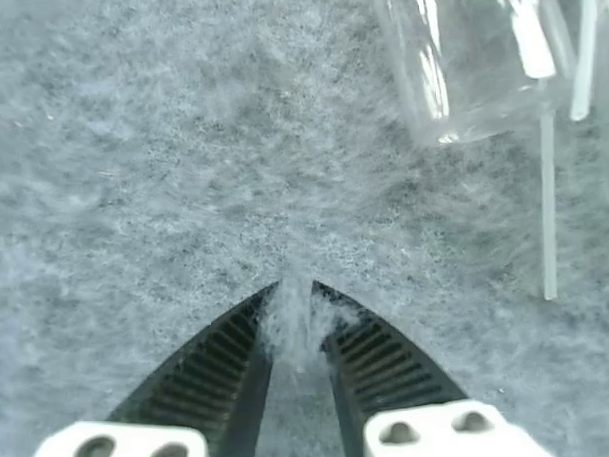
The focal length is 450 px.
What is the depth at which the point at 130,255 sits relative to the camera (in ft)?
0.458

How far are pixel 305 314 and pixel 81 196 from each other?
0.262ft

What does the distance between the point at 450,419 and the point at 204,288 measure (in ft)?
0.273

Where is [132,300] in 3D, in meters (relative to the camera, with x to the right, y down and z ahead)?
(-0.053, 0.022, 0.139)

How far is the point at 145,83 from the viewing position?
14.3cm

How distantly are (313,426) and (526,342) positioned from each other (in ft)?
0.219

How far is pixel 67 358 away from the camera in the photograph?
13.9 cm

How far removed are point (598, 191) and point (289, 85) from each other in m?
0.098

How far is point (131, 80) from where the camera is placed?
143mm

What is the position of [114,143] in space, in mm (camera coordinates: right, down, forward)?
(-59, -27, 142)

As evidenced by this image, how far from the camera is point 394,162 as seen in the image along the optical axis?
0.137 metres

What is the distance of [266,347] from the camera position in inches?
4.44

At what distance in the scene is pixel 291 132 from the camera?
0.139 meters

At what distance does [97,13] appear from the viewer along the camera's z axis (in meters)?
0.146

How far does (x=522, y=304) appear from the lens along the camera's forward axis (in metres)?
0.132

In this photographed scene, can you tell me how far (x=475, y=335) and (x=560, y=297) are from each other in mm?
27

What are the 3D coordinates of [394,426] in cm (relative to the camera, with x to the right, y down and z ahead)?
(1.5, 3.4, 7.7)

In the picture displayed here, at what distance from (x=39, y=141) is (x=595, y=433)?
0.189 m
